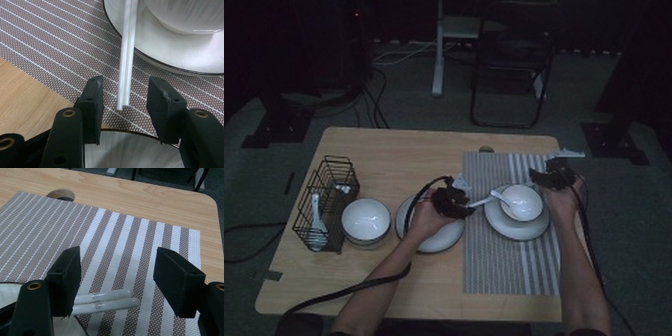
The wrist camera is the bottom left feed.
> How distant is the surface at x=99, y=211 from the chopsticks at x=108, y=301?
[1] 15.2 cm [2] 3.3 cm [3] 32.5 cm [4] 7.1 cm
[1] 15.2 cm
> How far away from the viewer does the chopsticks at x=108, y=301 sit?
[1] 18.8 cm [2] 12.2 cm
[2] 12.2 cm
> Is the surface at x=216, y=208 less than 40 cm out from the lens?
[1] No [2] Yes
[2] Yes
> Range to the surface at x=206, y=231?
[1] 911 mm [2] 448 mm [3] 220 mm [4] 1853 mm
[3] 220 mm
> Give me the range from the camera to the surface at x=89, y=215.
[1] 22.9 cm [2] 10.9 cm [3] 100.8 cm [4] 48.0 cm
[1] 22.9 cm
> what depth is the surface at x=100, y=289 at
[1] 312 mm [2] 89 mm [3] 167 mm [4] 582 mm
[3] 167 mm
